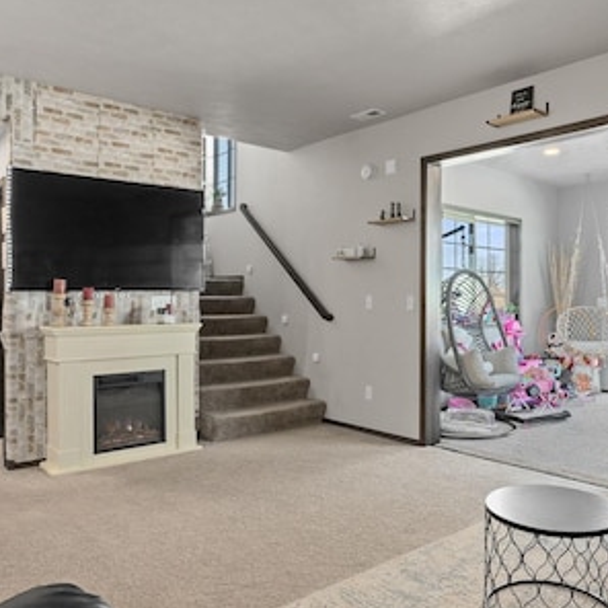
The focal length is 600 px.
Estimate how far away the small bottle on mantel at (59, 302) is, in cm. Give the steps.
Edge pixels: (58, 277), (58, 327)
Actual size ~ 35.3 cm
Apparent size = 327 - 277 = 50 px
Distance = focal length * actual size / apparent size = 600 * 35.3 / 50 = 423.6 cm
